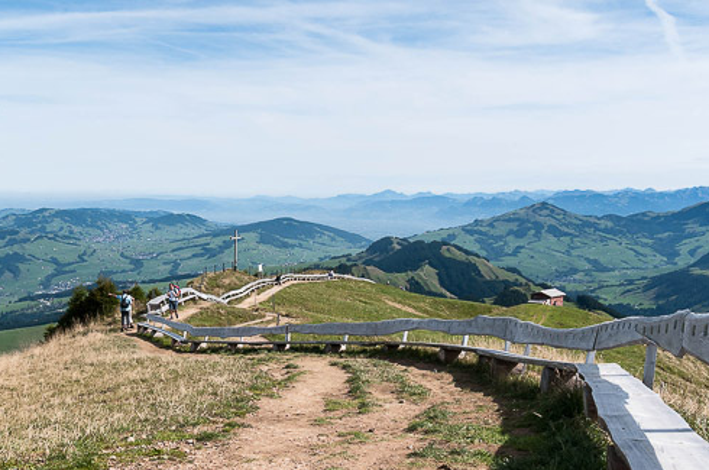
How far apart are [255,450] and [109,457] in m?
2.55

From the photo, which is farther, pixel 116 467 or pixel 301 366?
pixel 301 366

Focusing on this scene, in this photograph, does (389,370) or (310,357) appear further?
(310,357)

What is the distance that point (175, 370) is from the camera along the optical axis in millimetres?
19641

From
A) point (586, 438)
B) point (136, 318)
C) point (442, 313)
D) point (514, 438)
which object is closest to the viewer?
point (586, 438)

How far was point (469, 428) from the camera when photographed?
10470 millimetres

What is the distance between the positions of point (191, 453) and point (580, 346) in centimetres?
791

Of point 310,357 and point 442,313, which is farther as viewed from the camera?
point 442,313

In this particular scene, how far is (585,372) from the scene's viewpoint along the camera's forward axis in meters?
9.37

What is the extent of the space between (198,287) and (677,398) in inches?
2043

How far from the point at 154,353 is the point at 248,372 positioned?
10.2 meters

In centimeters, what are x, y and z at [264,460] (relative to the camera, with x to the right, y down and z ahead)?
(-157, 393, 972)

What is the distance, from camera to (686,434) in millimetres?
5895

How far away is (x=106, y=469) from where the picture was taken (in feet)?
29.4

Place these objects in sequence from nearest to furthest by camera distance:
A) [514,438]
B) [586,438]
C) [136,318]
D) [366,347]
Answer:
1. [586,438]
2. [514,438]
3. [366,347]
4. [136,318]

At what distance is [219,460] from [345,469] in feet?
8.21

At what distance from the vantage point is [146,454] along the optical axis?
9880 mm

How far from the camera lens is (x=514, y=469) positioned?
793 centimetres

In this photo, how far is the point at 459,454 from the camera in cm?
897

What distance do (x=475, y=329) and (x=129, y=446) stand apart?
11.5 m

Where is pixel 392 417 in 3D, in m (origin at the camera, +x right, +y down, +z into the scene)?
(0.82, 3.99, 12.41)

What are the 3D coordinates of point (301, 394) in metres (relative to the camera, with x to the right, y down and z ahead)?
(-1.50, 4.52, 16.00)

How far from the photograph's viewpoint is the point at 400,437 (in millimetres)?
10557
